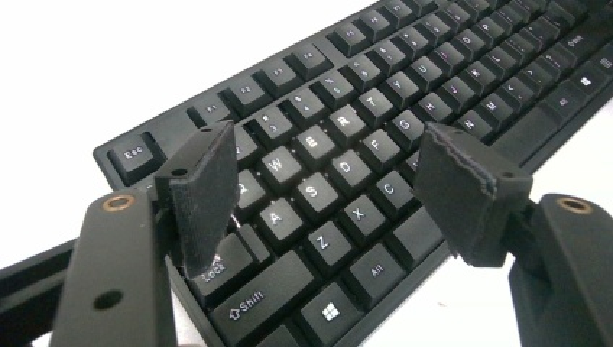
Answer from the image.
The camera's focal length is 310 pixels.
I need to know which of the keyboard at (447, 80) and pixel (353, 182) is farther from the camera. The keyboard at (447, 80) is further.
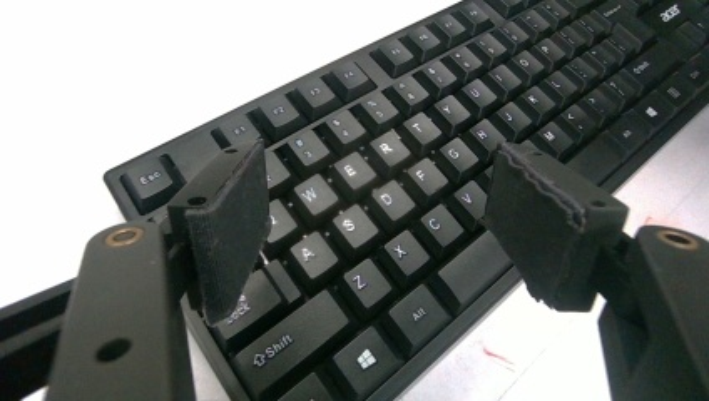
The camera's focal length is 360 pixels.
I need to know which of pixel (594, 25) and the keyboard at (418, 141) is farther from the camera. Pixel (594, 25) is further.
